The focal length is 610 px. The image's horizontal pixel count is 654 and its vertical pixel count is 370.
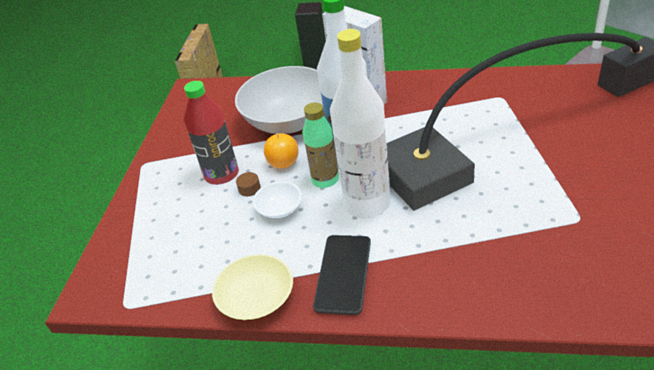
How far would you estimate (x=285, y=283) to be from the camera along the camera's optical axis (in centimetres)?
87.0

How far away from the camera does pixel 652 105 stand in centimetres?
108.3

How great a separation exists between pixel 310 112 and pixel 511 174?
0.344m

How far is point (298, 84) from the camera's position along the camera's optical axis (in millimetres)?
1213

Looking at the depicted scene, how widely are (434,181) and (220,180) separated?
0.369m

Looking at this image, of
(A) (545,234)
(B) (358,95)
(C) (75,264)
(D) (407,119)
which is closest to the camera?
(B) (358,95)

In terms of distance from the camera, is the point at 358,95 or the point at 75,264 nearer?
the point at 358,95

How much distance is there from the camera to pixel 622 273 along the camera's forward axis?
83.0cm

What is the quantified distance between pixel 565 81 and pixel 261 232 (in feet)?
2.141

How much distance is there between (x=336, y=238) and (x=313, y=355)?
1050 mm

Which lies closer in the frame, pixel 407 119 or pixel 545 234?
pixel 545 234

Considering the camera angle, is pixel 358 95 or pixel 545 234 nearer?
pixel 358 95

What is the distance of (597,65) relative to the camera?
1193mm

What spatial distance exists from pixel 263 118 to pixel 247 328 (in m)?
0.476

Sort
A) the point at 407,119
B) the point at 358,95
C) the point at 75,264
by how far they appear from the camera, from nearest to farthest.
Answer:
1. the point at 358,95
2. the point at 407,119
3. the point at 75,264

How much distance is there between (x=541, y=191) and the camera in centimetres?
95.9

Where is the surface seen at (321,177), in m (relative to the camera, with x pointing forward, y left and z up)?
(1.011, 0.010, 0.012)

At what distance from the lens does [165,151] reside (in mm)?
1158

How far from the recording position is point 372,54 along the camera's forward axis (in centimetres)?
109.2

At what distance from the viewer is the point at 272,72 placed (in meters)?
1.207

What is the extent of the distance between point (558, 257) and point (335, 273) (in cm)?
31.5

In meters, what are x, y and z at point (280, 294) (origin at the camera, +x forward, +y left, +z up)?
(0.865, 0.066, -0.154)

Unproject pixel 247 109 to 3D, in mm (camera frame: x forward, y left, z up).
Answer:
(1173, 152, 146)
